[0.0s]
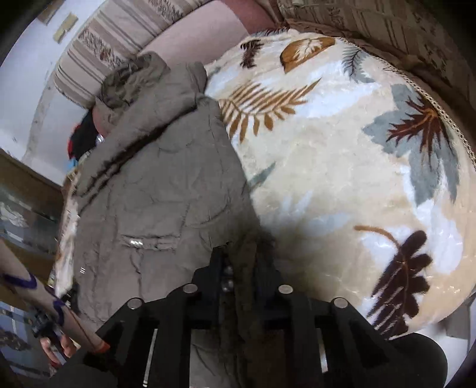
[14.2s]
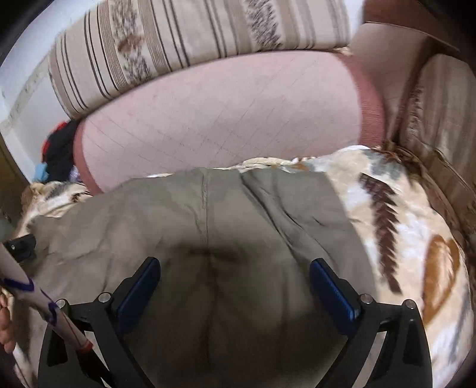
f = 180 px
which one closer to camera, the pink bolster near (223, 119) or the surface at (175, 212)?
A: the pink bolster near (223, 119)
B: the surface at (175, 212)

B: the surface at (175, 212)

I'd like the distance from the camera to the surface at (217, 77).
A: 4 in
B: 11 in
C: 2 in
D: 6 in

B: 11 in

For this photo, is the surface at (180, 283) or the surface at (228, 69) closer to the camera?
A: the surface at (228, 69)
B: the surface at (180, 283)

B: the surface at (180, 283)

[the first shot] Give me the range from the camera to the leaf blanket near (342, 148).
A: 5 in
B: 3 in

A: 5 in

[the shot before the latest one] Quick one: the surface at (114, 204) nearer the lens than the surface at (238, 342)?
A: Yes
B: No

B: No

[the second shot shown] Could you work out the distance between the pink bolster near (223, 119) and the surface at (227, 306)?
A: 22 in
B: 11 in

B: 11 in

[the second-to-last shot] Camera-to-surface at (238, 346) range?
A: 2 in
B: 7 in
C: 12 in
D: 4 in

D: 4 in

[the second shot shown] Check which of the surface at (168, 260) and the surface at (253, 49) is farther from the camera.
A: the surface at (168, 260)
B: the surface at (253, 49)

B: the surface at (253, 49)

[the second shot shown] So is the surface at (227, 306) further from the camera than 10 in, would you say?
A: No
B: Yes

A: No

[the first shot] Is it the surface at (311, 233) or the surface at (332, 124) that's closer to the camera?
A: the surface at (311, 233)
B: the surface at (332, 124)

A: the surface at (311, 233)

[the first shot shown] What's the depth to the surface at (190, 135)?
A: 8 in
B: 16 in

A: 8 in

